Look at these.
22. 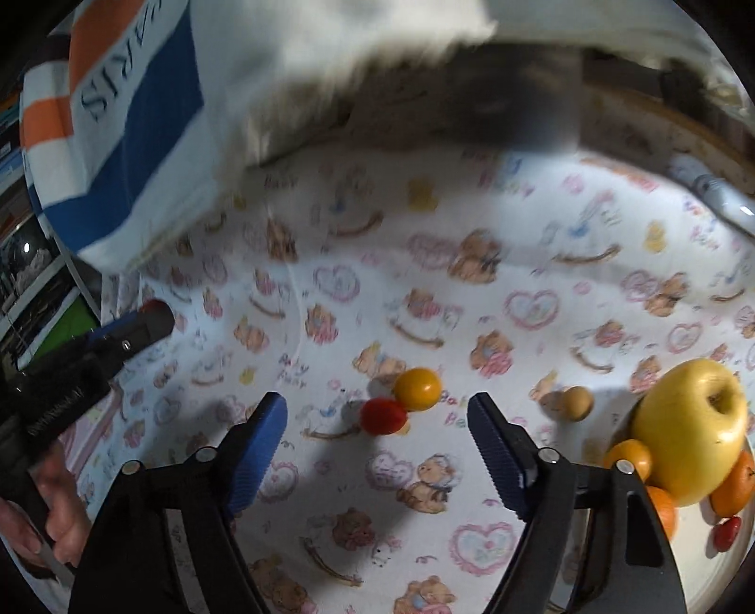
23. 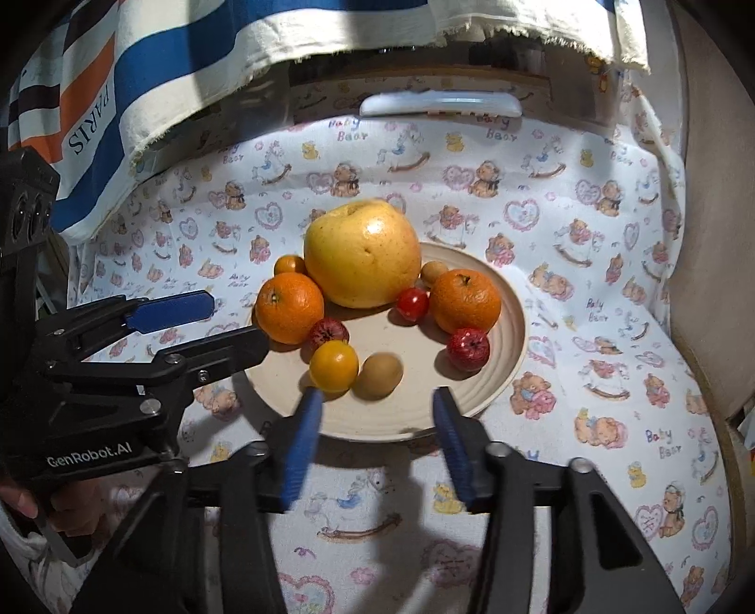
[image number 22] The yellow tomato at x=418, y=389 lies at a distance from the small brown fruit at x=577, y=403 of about 0.104 meters.
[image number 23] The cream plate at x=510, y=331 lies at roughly 0.178 meters from the camera.
